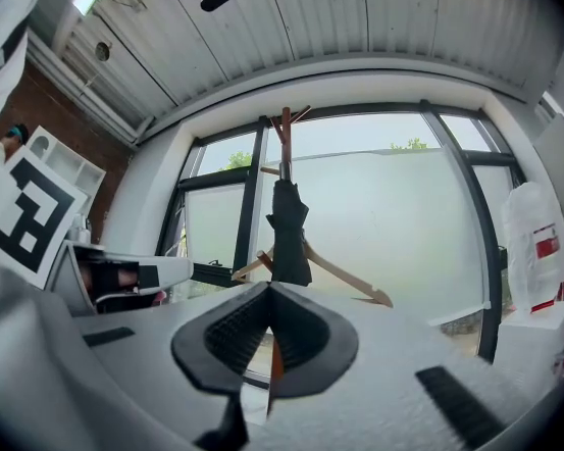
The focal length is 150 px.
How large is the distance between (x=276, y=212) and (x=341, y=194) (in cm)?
81.6

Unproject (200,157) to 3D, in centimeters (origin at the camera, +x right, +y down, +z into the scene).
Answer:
(-95.6, -77.9, 153.2)

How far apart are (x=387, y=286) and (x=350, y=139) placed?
1115 millimetres

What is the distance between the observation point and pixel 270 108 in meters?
1.23

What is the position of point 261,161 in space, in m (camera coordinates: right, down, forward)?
(-0.165, -0.524, 1.180)

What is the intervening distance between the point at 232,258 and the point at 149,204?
0.89 meters

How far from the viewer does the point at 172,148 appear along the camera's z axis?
48.70 inches

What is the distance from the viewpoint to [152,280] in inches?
3.73

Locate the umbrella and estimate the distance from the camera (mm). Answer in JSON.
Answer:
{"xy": [290, 237], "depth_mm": 297}

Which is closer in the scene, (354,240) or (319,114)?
(354,240)

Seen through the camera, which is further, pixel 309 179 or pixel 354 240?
pixel 309 179

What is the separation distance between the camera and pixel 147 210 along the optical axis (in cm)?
106.0

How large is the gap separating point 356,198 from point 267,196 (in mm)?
633

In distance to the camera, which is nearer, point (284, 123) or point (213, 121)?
point (284, 123)

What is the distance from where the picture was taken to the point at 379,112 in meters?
1.07

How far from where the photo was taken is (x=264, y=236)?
3.471 feet

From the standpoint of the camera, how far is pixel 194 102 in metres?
1.19

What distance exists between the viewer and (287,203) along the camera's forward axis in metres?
0.32
